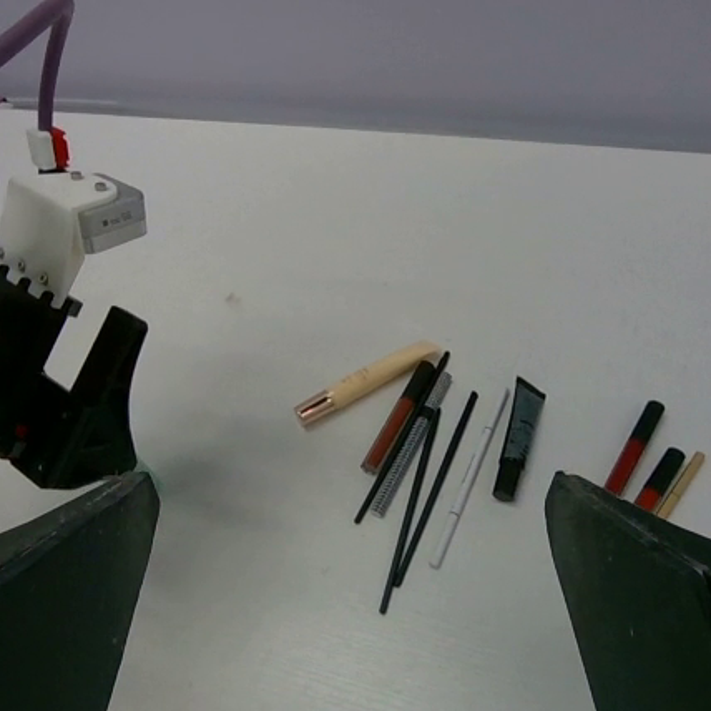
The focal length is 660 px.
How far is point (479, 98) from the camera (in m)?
0.674
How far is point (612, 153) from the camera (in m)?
0.634
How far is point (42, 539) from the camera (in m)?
0.101
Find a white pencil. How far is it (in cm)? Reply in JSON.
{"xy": [467, 482], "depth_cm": 46.4}
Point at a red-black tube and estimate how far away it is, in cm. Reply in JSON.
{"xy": [397, 421], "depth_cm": 49.4}
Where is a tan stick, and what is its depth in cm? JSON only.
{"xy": [678, 484], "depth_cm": 44.2}
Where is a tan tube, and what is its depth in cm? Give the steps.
Pixel: (364, 384)
Edge pixels: (297, 418), (436, 344)
Size in the image = √((436 − 297)² + (418 − 344)²) = 157 px
Physical size ≈ 12.9 cm
Distance = focal length × physical size / size in the image = 660 × 12.9 / 157 = 54.2 cm
